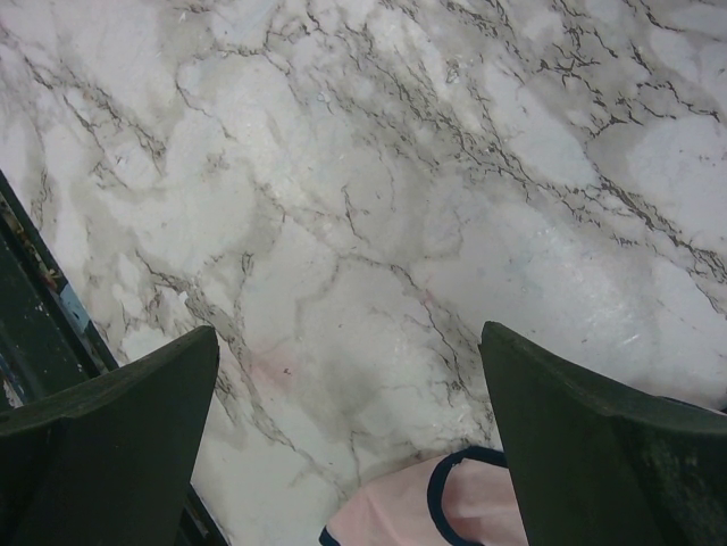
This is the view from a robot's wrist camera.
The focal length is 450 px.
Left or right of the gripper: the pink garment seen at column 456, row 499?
right
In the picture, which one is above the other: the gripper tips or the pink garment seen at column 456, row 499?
the gripper tips
